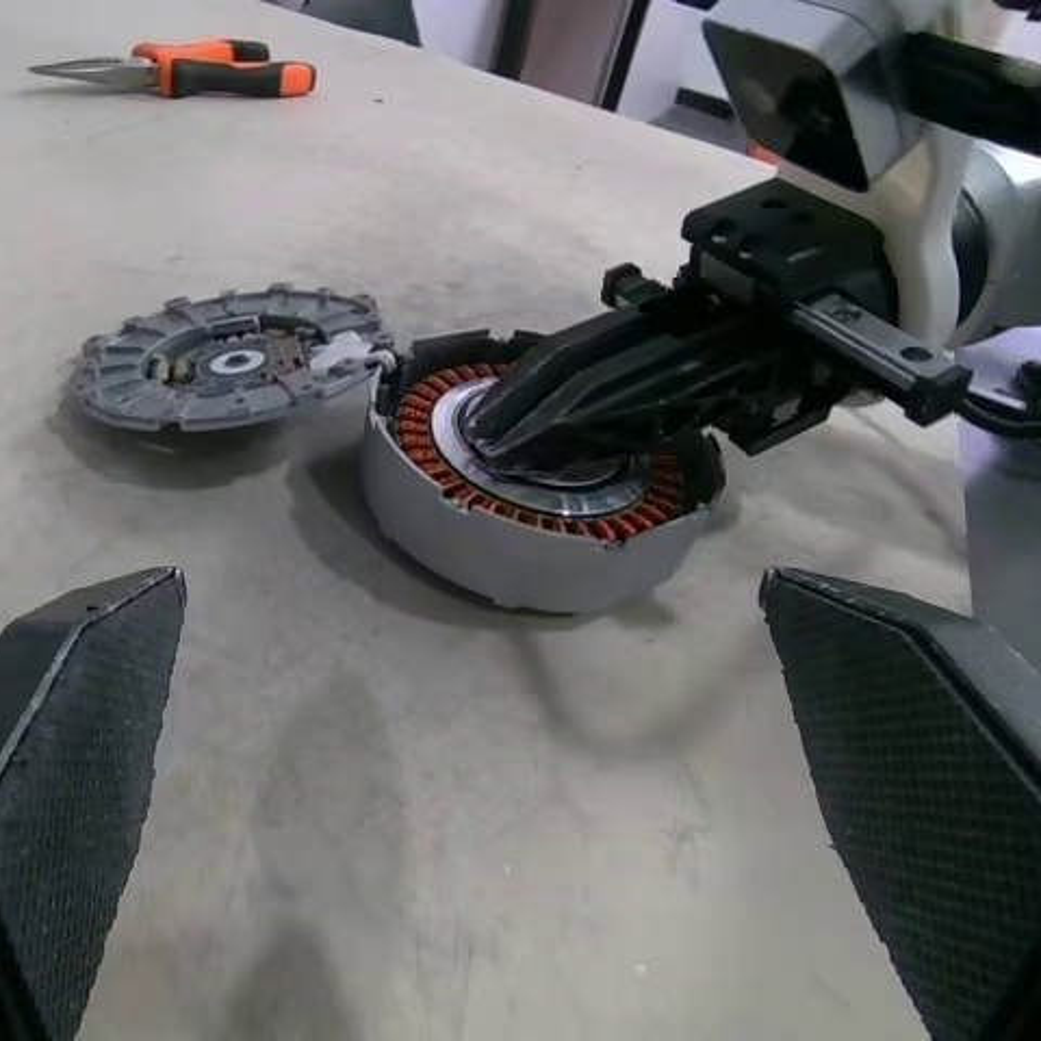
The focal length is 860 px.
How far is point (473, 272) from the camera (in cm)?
34.4
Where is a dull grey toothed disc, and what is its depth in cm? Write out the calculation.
Pixel: (233, 358)
Edge pixels: (75, 382), (388, 336)
Size in the image = √((388 − 75)² + (382 − 336)²) = 316 px
Physical size ≈ 8.6 cm
Depth = focal length × physical size ÷ size in the image = 860 × 8.6 ÷ 316 = 23.4 cm
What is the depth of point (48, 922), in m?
0.066
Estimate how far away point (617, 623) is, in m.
0.210
